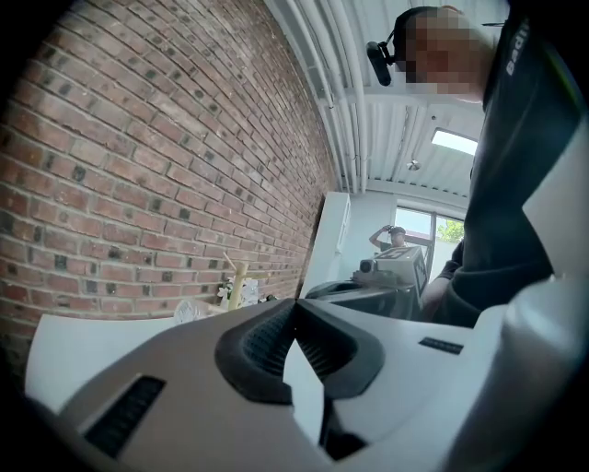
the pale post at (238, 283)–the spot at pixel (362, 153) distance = 1.99 metres
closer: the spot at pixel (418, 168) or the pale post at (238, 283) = The pale post at (238, 283)
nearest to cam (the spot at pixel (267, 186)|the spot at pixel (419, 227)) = The spot at pixel (267, 186)
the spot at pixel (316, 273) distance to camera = 1.46 metres
